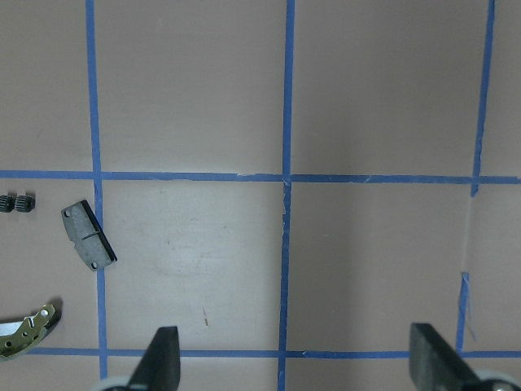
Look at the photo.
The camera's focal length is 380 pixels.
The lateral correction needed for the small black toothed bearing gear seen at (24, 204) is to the left.
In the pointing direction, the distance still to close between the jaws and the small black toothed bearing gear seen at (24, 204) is 0.309 m.
